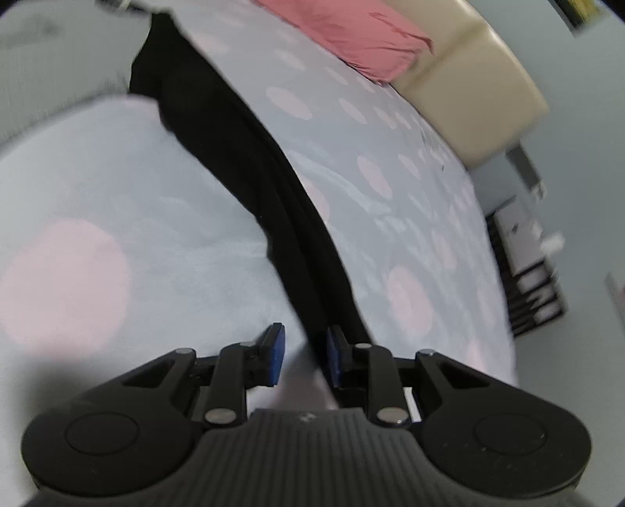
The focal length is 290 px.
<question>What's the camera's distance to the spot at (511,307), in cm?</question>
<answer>About 101 cm.</answer>
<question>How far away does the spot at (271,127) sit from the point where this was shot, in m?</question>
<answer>It's about 0.28 m away.</answer>
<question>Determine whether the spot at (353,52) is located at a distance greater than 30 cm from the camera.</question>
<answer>yep</answer>
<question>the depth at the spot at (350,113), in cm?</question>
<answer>Roughly 46 cm from the viewpoint.</answer>
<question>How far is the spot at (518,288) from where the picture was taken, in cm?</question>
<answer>Depth: 95 cm.</answer>
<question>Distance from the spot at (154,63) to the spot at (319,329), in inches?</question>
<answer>My estimate is 11 in.</answer>
